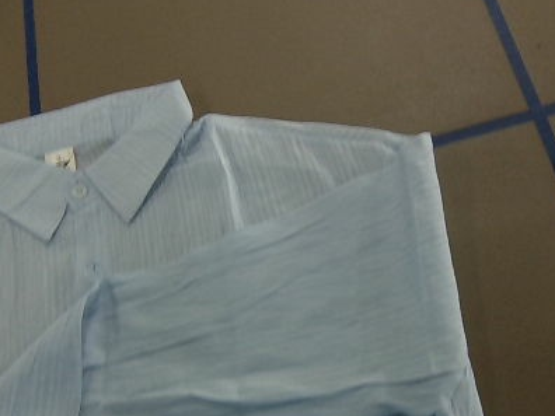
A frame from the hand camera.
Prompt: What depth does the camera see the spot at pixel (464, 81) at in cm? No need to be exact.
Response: Roughly 51 centimeters.

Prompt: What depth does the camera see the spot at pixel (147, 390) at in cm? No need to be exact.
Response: Roughly 45 centimeters.

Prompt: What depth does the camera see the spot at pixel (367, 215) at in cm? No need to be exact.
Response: Roughly 48 centimeters.

